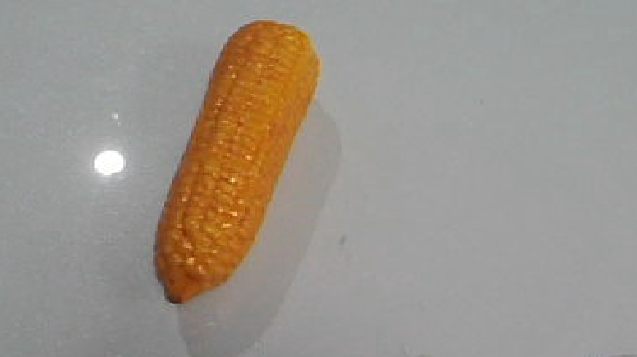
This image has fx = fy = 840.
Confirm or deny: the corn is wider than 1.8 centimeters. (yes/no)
yes
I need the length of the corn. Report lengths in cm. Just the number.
13.0
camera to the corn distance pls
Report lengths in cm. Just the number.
35.8
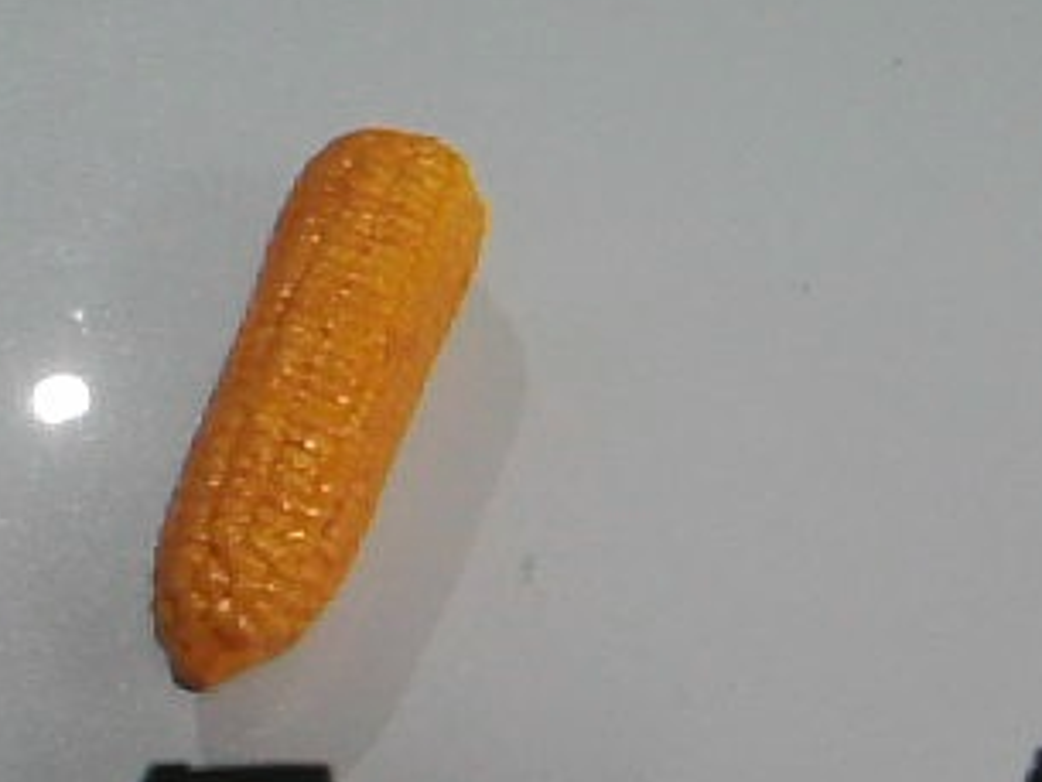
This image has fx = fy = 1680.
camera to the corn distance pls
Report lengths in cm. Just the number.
36.2
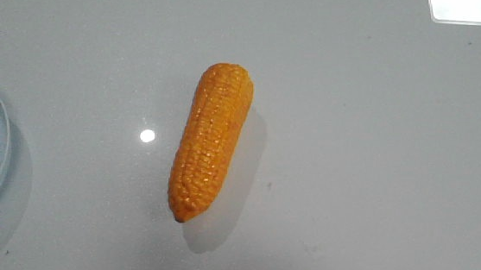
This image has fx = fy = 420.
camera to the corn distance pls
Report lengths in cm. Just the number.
32.1
